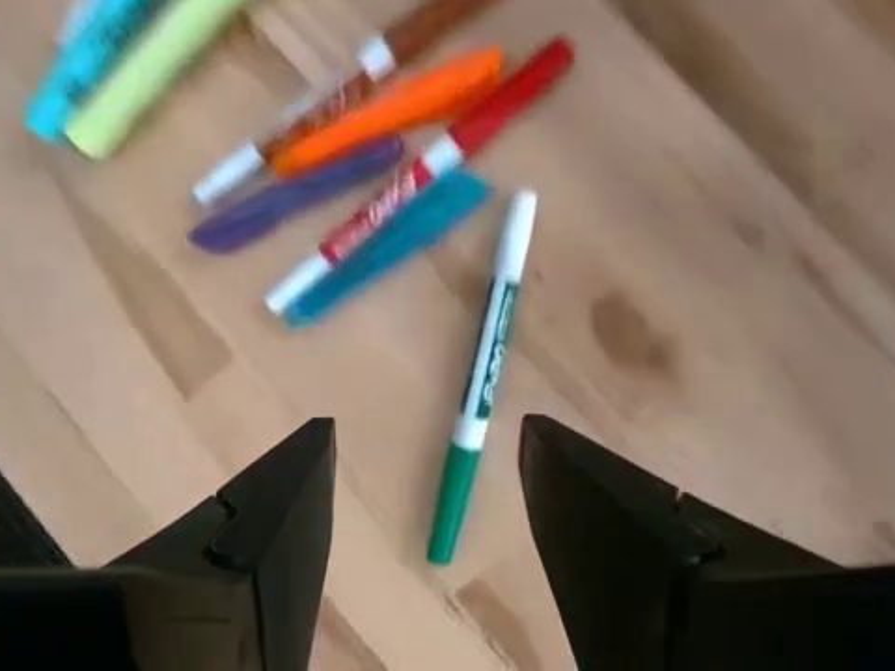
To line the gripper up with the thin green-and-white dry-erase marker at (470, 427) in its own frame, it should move 1 inch right and 2 inches down.
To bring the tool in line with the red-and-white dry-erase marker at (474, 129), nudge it right.
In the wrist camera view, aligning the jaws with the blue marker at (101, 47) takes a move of 4 inches left and 3 inches up.
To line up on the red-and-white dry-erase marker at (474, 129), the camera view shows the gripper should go up.
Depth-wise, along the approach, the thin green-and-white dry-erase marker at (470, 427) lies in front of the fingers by 4 inches.
